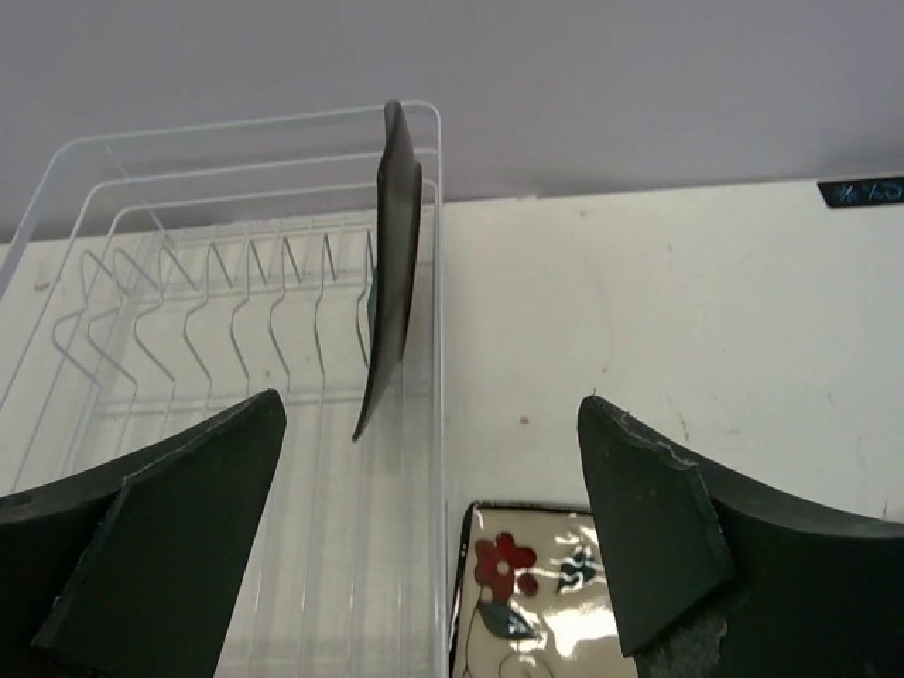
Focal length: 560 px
What distance is the rack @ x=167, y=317 from the camera at in millimeters? Roughly is fine. Leave out the unit.
484

How far is the rack displaced sideways from the gripper fingers in millimeters? Roughly is fine.
left by 246

